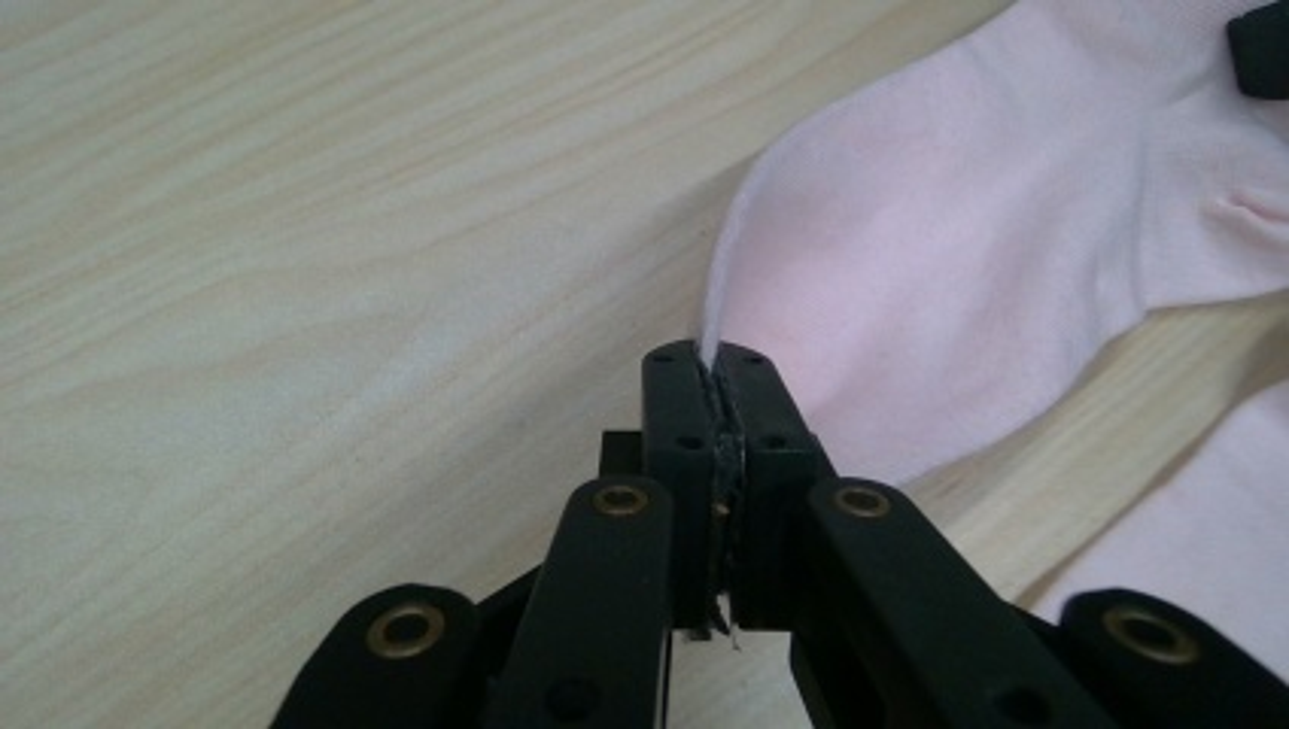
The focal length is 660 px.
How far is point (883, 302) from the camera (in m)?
0.137
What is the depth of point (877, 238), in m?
0.139
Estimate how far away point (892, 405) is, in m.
0.128
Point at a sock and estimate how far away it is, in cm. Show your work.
Pixel: (1035, 189)
Endpoints: (918, 63), (1080, 369)
Size in pixels = √((1080 − 918)² + (369 − 63)²) = 346 px
Physical size ≈ 7.3 cm
Depth = focal length × physical size ÷ size in pixels = 660 × 7.3 ÷ 346 = 13.9 cm
